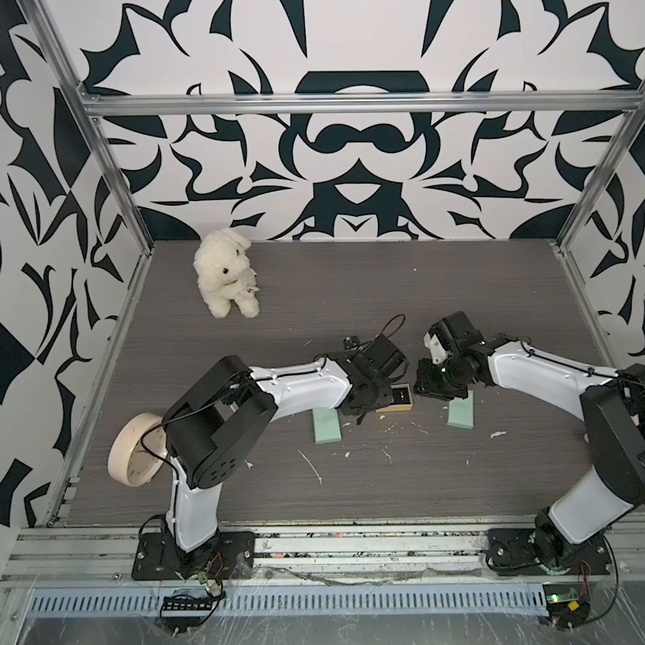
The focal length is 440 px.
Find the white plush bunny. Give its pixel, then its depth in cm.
(225, 275), 94.5 cm
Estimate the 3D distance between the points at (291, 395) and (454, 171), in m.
0.784
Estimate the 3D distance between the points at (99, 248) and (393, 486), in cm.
84.4
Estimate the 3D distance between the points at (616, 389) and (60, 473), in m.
0.997
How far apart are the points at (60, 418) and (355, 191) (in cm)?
84.1
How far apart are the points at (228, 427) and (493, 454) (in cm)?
61.3
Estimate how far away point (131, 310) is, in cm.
112.5
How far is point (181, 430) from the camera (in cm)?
49.9
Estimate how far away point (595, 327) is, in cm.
111.3
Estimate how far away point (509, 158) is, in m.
1.075
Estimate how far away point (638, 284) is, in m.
0.984
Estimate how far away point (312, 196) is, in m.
1.162
